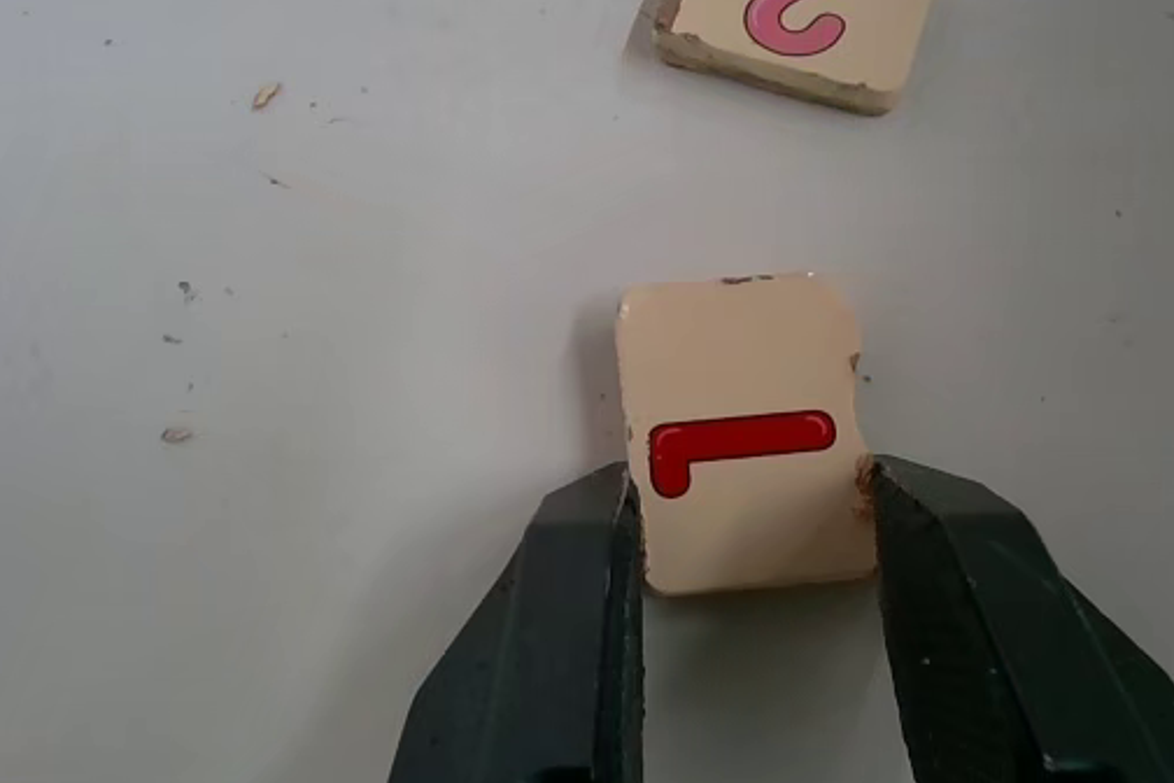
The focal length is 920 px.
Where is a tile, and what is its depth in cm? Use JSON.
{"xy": [739, 364], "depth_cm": 10.0}
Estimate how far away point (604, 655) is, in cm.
6.7
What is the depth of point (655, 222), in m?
0.116
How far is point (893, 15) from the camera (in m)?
0.125
